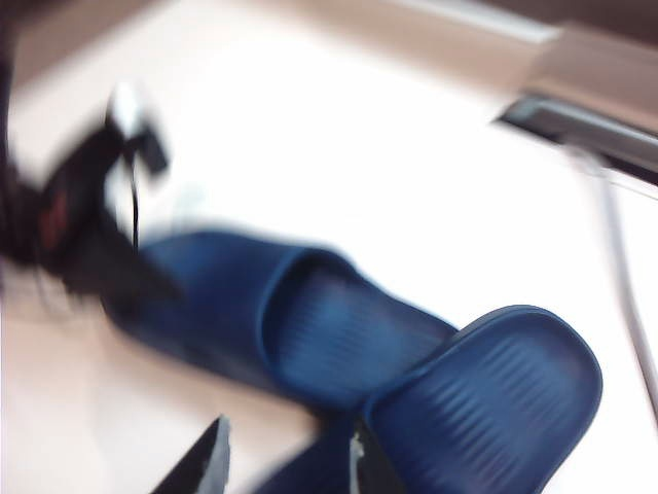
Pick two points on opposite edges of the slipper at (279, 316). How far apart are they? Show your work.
Actual size ≈ 9.9 cm
Opposite edges: (255, 385), (304, 247)
Size in the image = √((304 − 255)² + (385 − 247)²) = 146 px
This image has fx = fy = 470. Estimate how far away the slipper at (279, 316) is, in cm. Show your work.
Distance from the camera = focal length × actual size ÷ size in the image = 470 × 9.9 ÷ 146 = 31.9 cm
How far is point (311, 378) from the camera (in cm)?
30.3
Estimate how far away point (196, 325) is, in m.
0.32
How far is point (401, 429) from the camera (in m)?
0.27
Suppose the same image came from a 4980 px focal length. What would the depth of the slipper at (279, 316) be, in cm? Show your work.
Distance from the camera = focal length × actual size ÷ size in the image = 4980 × 9.9 ÷ 146 = 337.7 cm
